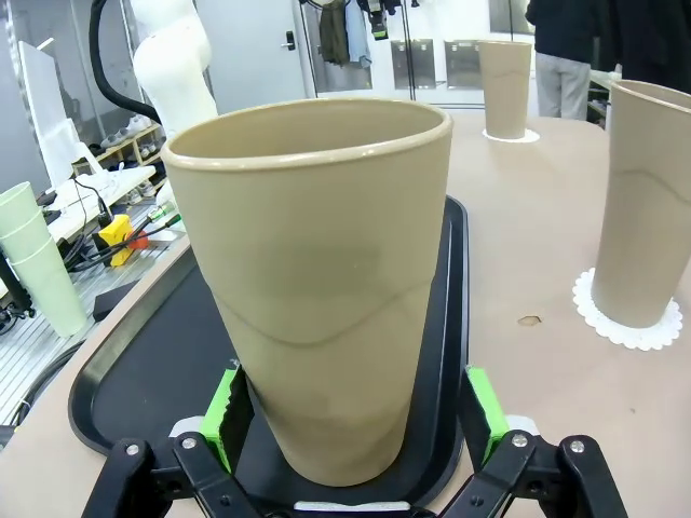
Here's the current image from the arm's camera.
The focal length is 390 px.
depth of the spot at (554, 298) - 26.2 cm
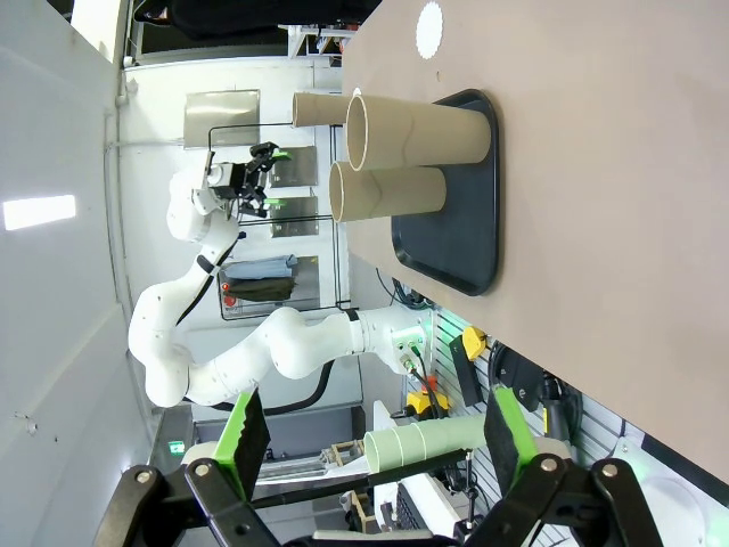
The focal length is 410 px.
depth of the spot at (310, 52) - 375.5 cm
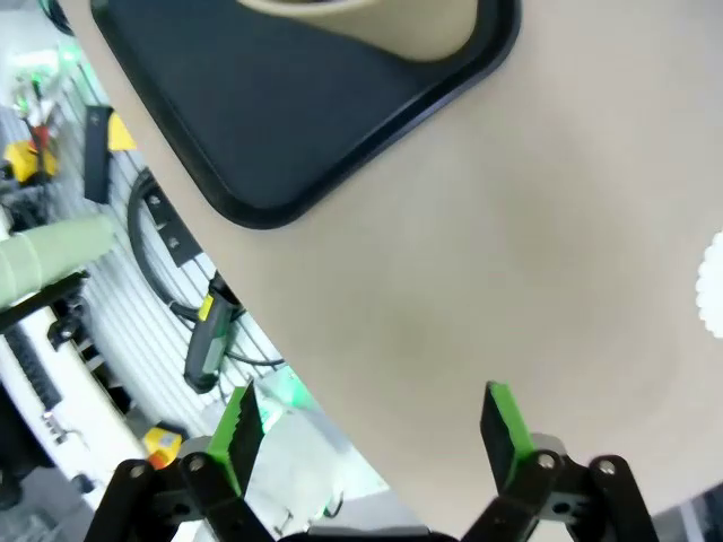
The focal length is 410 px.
depth of the spot at (318, 172) - 27.1 cm
